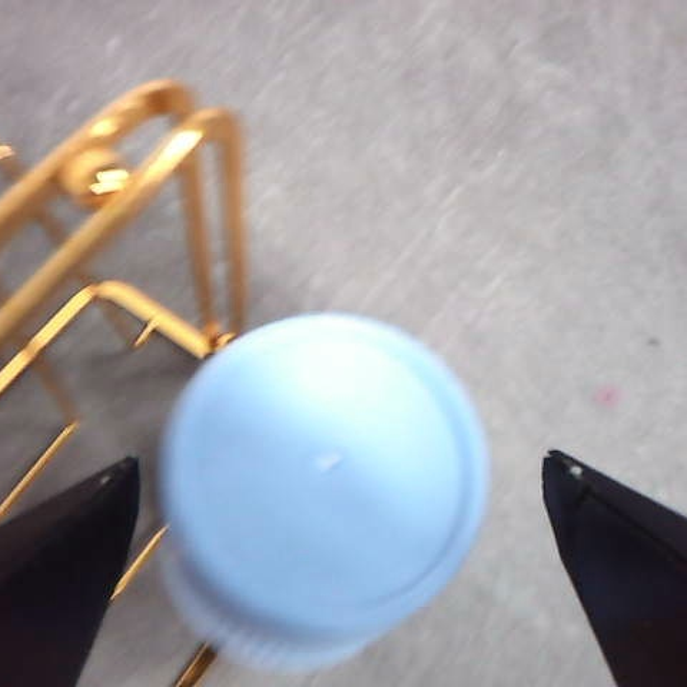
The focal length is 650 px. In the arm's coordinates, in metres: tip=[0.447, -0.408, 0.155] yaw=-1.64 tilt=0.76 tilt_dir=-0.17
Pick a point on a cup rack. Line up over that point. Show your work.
Cup rack: pixel (90, 159)
Spot straight below the gripper: (342, 475)
Error right in the picture ≈ -0.064 m
Error up in the picture ≈ 0.083 m
Picture right, in the arm's axes = (cos(yaw), sin(yaw)) = (cos(-1.64), sin(-1.64)) = (-0.069, -0.998)
Picture up, in the arm's axes = (-sin(yaw), cos(yaw)) = (0.998, -0.069)
Move = error right × picture right + error up × picture up = -0.064 × (-0.069, -0.998) + 0.083 × (0.998, -0.069) = (0.087, 0.058) m
Goal = tip + move = (0.447, -0.408) + (0.087, 0.058) = (0.534, -0.350) m
Distance to move = √(0.087² + 0.058²) = 0.105 m
Lined up before the move (within 0.02 m)? 0.105 ≥ 0.02, so no
